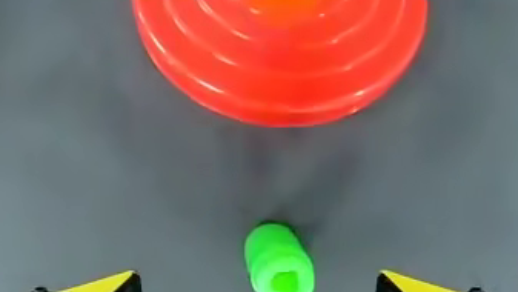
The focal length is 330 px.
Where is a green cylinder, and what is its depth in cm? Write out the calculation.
Position in the image: (280, 266)
Edge pixels: (250, 275), (308, 256)
Size in the image = √((308 - 250)² + (275 - 256)²) = 61 px
Physical size ≈ 2.3 cm
Distance = focal length × physical size / size in the image = 330 × 2.3 / 61 = 12.4 cm
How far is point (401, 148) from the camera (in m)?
0.174
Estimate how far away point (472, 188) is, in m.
0.178
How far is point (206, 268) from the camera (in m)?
0.164
